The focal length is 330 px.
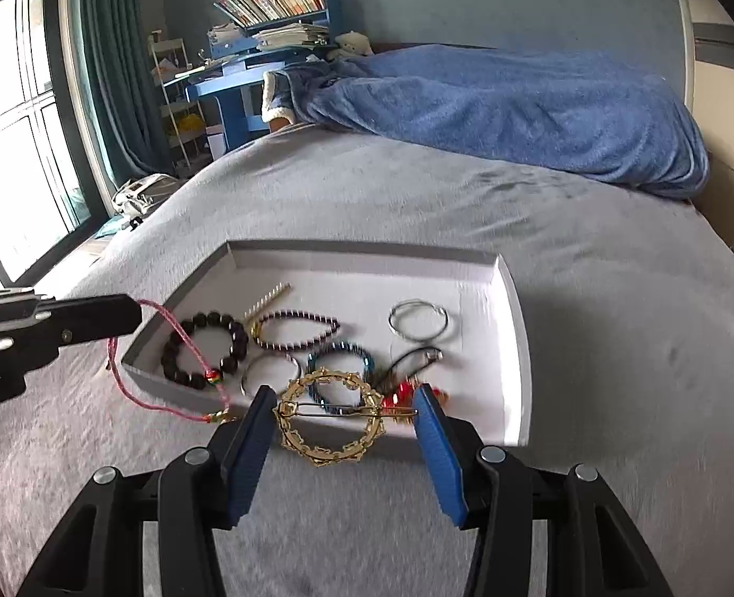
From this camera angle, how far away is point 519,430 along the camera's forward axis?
0.161 m

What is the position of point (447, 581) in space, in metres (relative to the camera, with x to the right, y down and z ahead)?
(0.046, 0.147, 0.120)

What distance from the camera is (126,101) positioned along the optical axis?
1.226 metres

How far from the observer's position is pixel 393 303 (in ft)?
0.958

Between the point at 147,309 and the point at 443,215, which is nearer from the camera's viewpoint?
the point at 147,309

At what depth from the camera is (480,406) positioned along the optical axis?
0.207m

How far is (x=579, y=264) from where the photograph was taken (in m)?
0.344

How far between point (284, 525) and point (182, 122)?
229.1 centimetres

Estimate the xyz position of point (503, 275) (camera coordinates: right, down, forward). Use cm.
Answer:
(11.9, -2.1, 26.8)

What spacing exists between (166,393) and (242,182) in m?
0.497

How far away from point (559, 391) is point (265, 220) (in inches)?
16.78

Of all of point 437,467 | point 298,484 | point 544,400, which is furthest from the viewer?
point 544,400

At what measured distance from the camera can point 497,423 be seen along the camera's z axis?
0.195m

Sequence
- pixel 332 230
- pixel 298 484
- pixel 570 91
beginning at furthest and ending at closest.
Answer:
pixel 570 91
pixel 332 230
pixel 298 484

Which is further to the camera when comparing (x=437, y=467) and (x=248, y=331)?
(x=248, y=331)

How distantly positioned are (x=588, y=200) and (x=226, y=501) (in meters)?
0.695

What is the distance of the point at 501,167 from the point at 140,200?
1516mm

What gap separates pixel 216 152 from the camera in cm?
173.3

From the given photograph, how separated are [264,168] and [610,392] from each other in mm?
706

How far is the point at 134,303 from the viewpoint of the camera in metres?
0.124

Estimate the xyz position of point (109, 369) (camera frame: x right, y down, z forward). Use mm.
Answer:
(-250, 67, 239)

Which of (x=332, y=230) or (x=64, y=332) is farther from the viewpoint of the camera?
(x=332, y=230)

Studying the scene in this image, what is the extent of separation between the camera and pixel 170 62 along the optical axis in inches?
54.86
